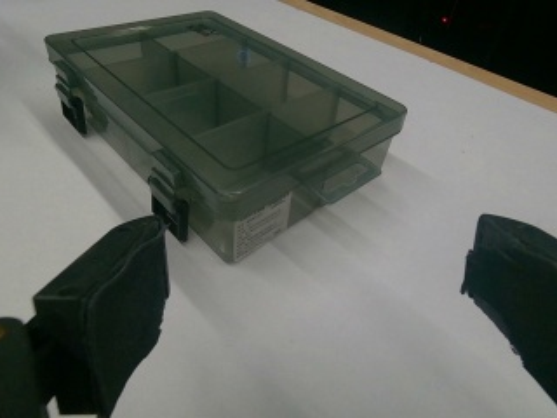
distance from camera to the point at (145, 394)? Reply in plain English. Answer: That's 13.6 cm.
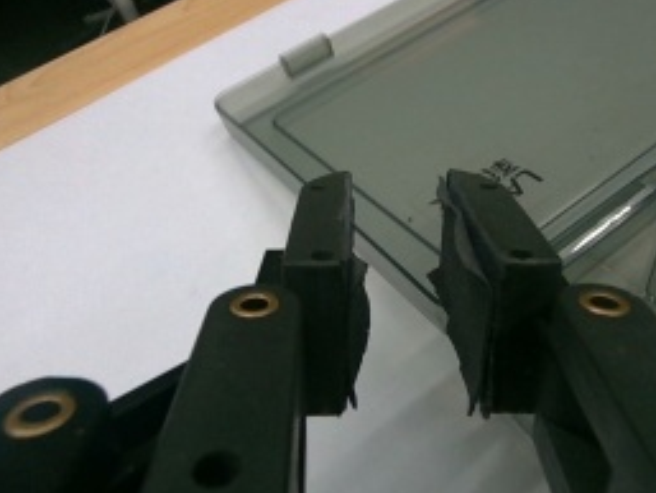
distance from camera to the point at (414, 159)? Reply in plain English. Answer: That's 17.1 cm.
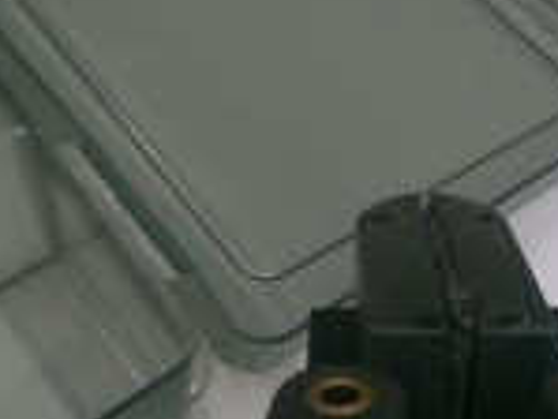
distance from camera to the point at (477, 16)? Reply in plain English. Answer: That's 21.2 cm.
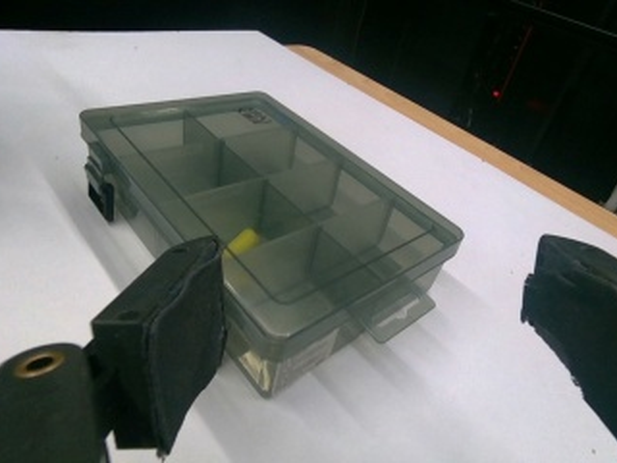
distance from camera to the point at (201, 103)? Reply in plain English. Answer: That's 30.0 cm.
